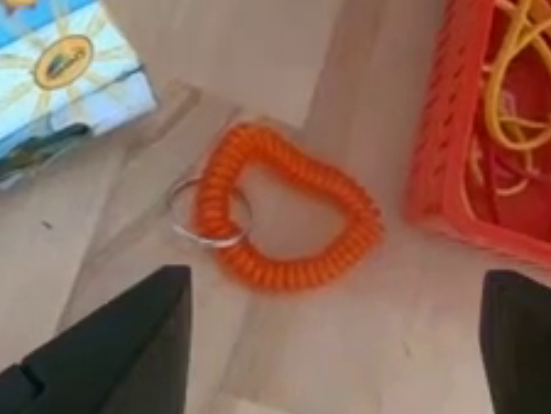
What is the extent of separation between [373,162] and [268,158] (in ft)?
0.117

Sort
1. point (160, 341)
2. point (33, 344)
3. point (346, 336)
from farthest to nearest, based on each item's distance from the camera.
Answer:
1. point (346, 336)
2. point (33, 344)
3. point (160, 341)

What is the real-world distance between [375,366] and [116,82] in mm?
108

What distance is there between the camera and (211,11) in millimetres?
238

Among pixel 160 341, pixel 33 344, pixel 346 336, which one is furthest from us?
pixel 346 336

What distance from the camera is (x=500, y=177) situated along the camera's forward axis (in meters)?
0.248

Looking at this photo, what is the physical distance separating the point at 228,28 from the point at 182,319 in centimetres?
15.8

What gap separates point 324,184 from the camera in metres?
0.230

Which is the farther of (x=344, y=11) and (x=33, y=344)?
(x=344, y=11)

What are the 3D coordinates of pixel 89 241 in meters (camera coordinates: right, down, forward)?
(-0.050, 0.009, 0.217)

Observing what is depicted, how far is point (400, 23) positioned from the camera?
0.255m

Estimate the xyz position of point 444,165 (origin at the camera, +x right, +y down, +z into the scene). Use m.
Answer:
(0.040, -0.010, 0.190)

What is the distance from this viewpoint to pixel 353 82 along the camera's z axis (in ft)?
0.808

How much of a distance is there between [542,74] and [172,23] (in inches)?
4.80

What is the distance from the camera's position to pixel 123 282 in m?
0.217

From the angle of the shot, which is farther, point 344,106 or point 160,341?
point 344,106

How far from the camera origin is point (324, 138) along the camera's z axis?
0.240 meters

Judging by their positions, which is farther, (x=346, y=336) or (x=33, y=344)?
(x=346, y=336)

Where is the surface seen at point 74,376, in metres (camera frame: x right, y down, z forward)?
(-0.018, 0.015, 0.073)

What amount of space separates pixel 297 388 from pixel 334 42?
0.343ft

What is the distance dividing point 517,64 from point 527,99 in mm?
12

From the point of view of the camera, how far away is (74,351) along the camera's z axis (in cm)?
7.8

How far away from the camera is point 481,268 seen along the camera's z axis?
0.808 ft
